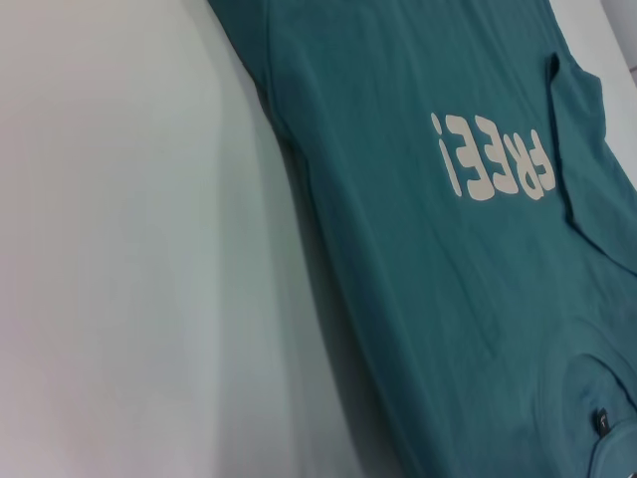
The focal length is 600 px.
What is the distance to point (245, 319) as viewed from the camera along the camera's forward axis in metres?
0.20

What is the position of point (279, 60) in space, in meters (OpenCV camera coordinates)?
(-0.013, -0.074, 0.247)

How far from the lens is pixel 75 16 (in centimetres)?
19.6

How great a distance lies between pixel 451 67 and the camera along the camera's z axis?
0.38 metres

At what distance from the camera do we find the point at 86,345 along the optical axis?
16.3 centimetres

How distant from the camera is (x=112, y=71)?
0.655 ft

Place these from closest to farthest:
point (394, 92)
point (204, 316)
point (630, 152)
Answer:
point (204, 316) → point (394, 92) → point (630, 152)

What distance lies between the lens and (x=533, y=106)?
470 mm

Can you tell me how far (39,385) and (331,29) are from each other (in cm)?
20.4

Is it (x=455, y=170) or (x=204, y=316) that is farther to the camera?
(x=455, y=170)

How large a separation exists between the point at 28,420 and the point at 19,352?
0.02 meters

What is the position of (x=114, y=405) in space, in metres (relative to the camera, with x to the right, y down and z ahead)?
(-0.053, 0.043, 0.163)

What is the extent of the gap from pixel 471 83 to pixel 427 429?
0.831ft

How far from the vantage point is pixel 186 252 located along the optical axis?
0.20 meters

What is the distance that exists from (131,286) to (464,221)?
200 mm

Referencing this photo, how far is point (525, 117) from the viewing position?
0.45m

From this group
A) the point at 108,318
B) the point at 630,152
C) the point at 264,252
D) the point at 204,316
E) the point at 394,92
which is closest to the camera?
the point at 108,318

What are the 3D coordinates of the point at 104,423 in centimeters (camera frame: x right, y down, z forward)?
(-5.4, 4.7, 15.9)

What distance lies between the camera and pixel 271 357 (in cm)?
20.7

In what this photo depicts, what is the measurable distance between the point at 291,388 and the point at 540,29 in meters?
0.47

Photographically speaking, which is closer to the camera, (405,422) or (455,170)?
(405,422)

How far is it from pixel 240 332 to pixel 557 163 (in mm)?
356

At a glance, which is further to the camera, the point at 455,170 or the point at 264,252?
the point at 455,170
